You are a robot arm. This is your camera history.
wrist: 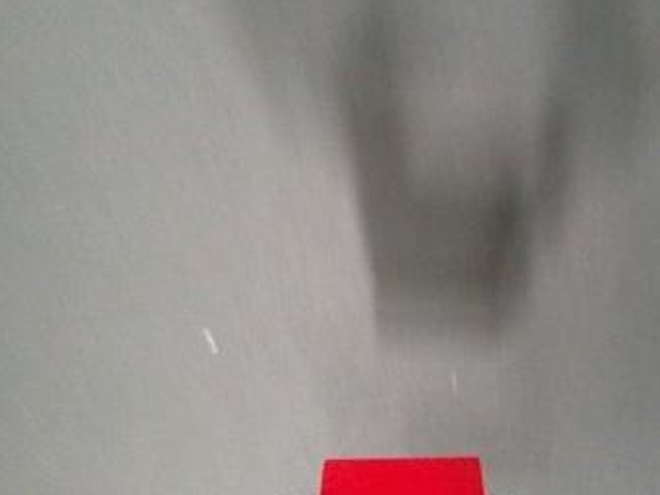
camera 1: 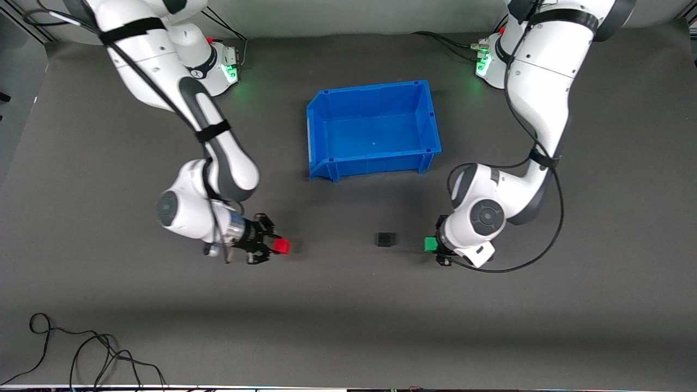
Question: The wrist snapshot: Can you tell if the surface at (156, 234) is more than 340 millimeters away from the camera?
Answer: No

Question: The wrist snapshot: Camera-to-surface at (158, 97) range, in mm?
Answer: 179

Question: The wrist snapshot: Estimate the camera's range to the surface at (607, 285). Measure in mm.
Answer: 188

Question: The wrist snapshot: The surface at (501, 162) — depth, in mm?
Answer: 176

